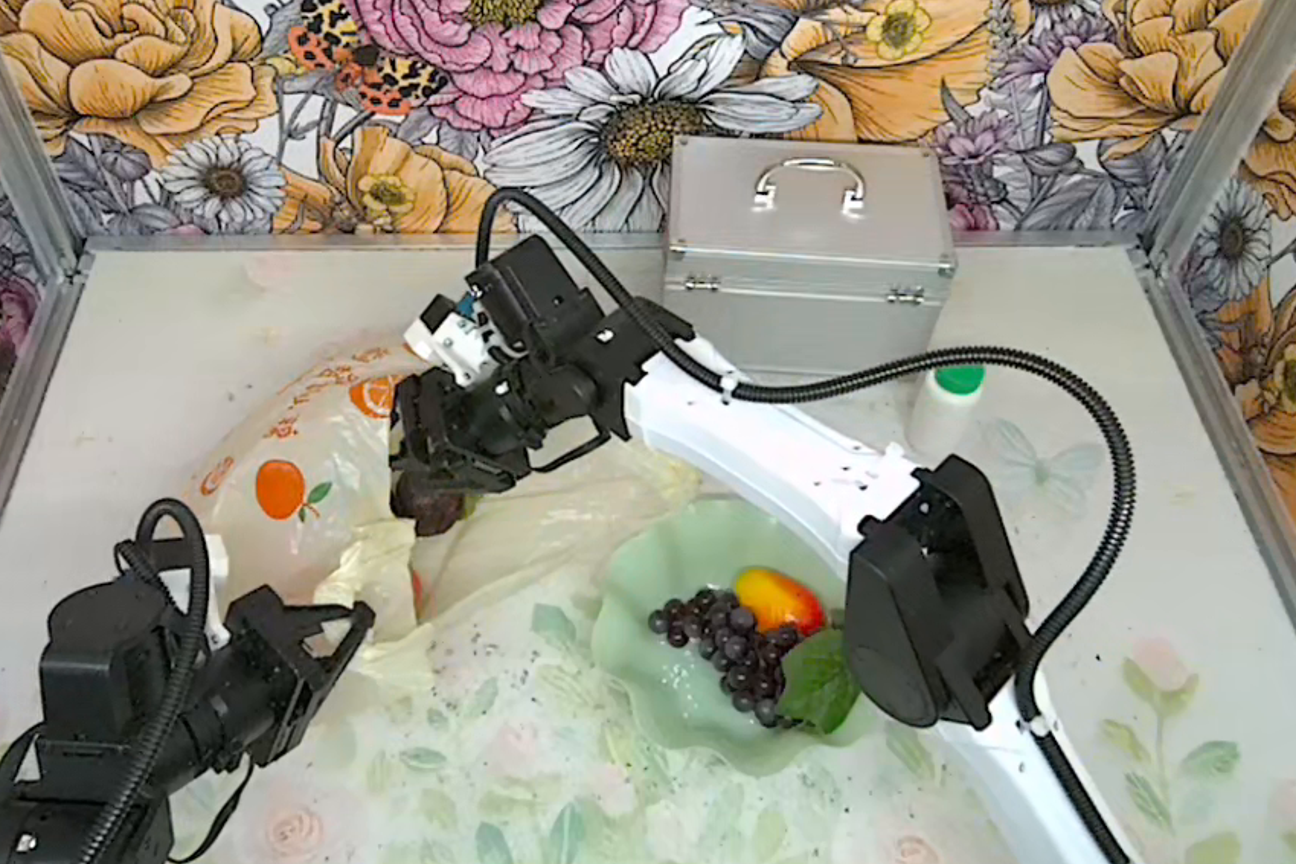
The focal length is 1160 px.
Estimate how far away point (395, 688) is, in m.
0.754
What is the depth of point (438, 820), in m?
0.853
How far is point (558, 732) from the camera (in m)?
0.900
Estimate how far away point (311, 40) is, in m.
1.100
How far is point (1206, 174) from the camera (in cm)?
119.8
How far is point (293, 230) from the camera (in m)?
1.286
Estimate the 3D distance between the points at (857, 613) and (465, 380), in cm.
34.9
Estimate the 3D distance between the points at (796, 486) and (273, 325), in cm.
69.4
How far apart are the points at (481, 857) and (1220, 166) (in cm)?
98.0
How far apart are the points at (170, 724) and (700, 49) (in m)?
0.766
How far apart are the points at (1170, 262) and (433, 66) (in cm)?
83.8
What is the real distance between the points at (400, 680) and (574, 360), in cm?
23.5
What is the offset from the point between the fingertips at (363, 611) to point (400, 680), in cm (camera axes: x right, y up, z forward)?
2.9, -3.8, -2.9
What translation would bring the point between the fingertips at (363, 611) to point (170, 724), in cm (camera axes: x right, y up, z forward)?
-8.1, -3.0, -14.1
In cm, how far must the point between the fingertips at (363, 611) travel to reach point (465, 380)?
18.3
